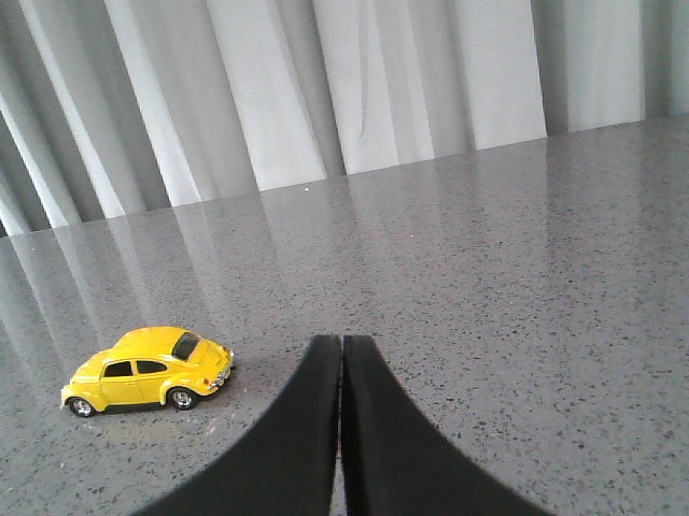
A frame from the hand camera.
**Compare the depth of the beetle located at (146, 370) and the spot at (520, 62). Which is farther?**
the spot at (520, 62)

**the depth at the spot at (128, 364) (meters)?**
0.324 m

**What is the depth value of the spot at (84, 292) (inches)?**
20.7 in

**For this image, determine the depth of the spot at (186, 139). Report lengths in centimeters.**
74.7 cm

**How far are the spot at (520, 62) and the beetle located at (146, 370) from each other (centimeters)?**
57.8 cm

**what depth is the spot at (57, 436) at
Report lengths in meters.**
0.323 m

